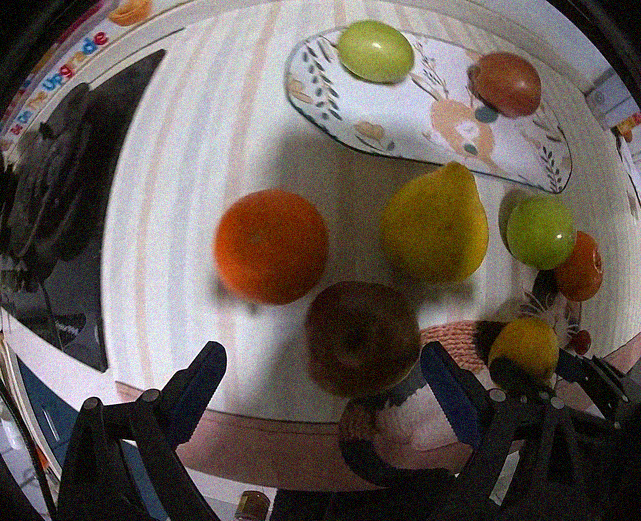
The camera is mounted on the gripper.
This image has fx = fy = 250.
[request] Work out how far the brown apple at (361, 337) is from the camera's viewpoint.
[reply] 10.2cm.
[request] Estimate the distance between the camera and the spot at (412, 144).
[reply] 14.7cm.
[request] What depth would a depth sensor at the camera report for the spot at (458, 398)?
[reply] 7.0cm.
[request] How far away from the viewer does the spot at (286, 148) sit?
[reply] 16.1cm.
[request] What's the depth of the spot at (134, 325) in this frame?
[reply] 16.1cm.
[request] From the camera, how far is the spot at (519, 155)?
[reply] 14.8cm.
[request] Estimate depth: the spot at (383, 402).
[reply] 15.4cm.
